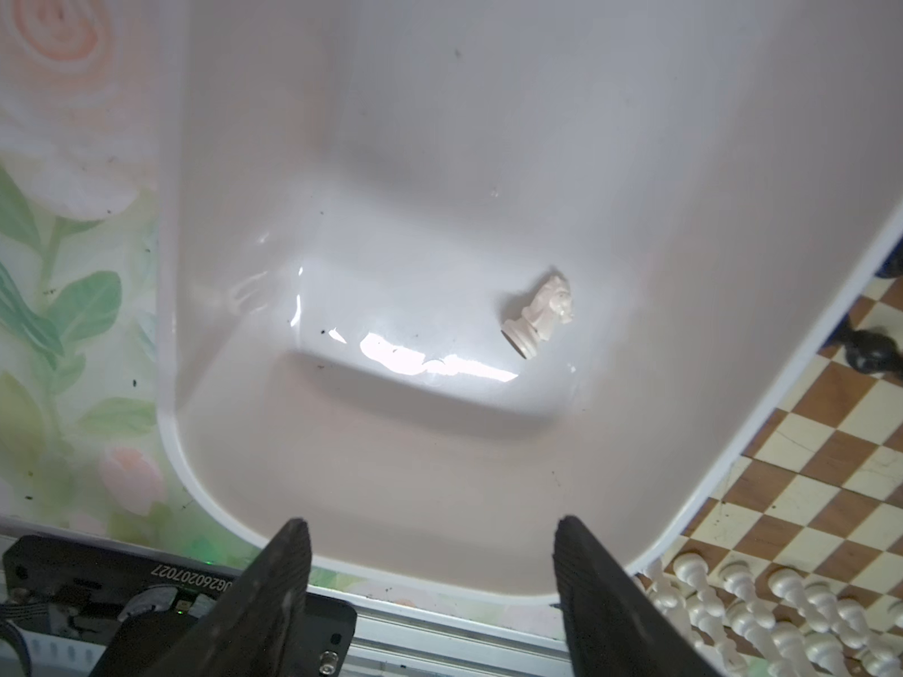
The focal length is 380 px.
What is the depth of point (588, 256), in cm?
15.3
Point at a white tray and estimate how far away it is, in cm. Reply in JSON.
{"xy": [698, 153], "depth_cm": 13.7}
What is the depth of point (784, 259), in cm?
10.6
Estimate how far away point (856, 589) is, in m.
0.209
